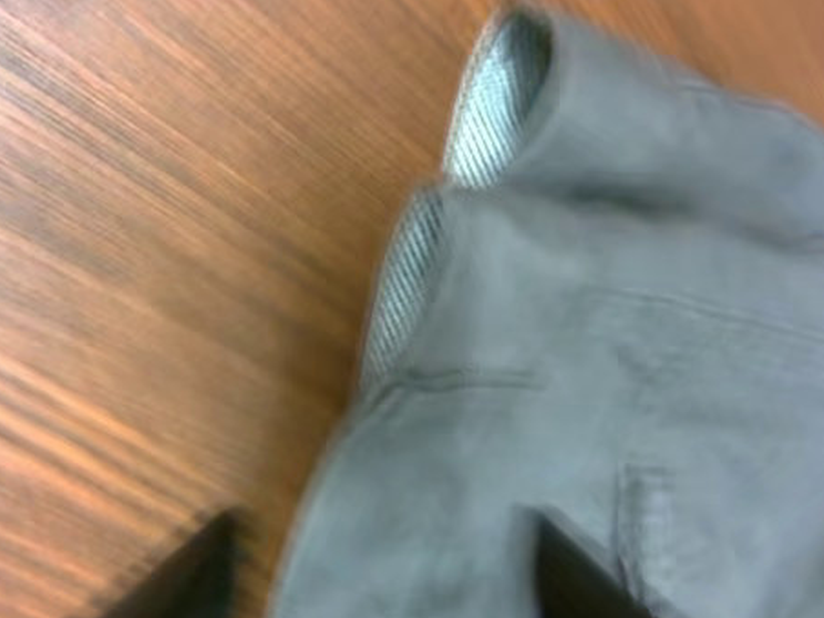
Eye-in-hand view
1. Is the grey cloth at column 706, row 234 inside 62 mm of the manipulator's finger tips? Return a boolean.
False
